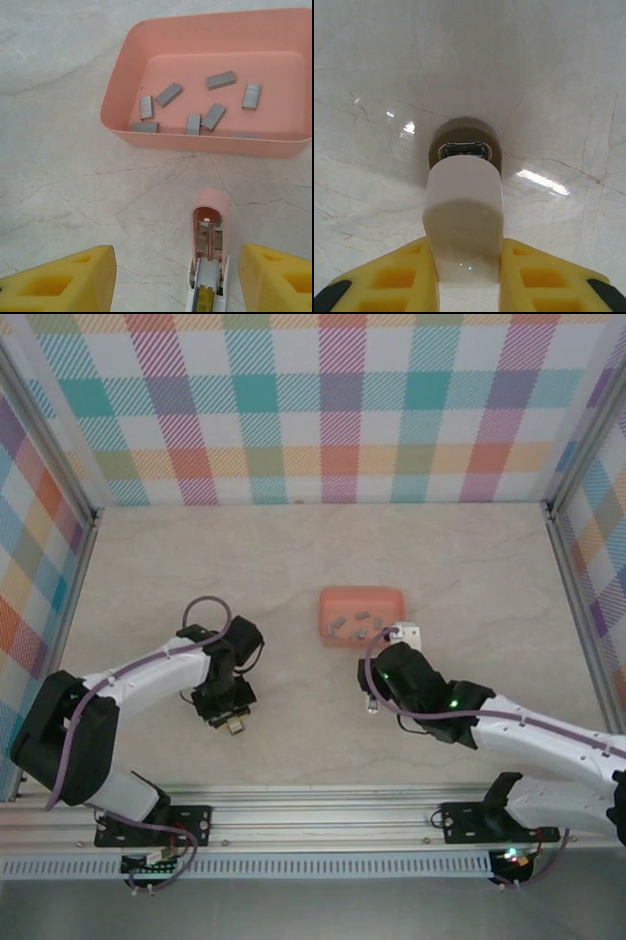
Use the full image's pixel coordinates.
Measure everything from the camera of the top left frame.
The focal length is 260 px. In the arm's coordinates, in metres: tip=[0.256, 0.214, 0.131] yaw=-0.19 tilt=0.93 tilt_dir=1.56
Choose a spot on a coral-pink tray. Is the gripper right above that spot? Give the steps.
Coral-pink tray: at (215, 143)
Where the gripper would land: (209, 272)
Offset right in the picture ≈ 0.012 m
Offset up in the picture ≈ 0.094 m
Picture right, in the arm's axes = (cos(yaw), sin(yaw)) = (cos(-0.19), sin(-0.19)) = (0.982, -0.189)
Picture up, in the arm's axes = (-sin(yaw), cos(yaw)) = (0.189, 0.982)
Move = offset right * picture right + offset up * picture up = 0.012 * (0.982, -0.189) + 0.094 * (0.189, 0.982) = (0.030, 0.090) m
Target = tip + move = (0.256, 0.214) + (0.030, 0.090) = (0.286, 0.304) m
Distance to move = sqrt(0.030^2 + 0.090^2) = 0.095 m
Lined up (within 0.02 m)? 0.095 >= 0.02, so no
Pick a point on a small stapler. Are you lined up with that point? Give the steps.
Small stapler: at (209, 229)
Where the gripper would land: (209, 272)
Offset right in the picture ≈ 0.006 m
Offset up in the picture ≈ 0.023 m
Picture right, in the arm's axes = (cos(yaw), sin(yaw)) = (cos(-0.19), sin(-0.19)) = (0.982, -0.189)
Picture up, in the arm's axes = (-sin(yaw), cos(yaw)) = (0.189, 0.982)
Move = offset right * picture right + offset up * picture up = 0.006 * (0.982, -0.189) + 0.023 * (0.189, 0.982) = (0.010, 0.021) m
Target = tip + move = (0.256, 0.214) + (0.010, 0.021) = (0.266, 0.235) m
Distance to move = sqrt(0.010^2 + 0.021^2) = 0.023 m
Lined up (within 0.02 m)? 0.023 >= 0.02, so no
